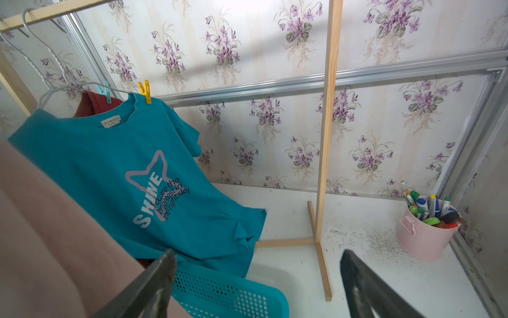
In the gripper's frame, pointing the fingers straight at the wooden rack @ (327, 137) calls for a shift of 13.2 cm to the right and 3.1 cm down.
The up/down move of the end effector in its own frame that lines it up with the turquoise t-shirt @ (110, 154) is 6.7 cm down.
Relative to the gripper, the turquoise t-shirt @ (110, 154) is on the left.
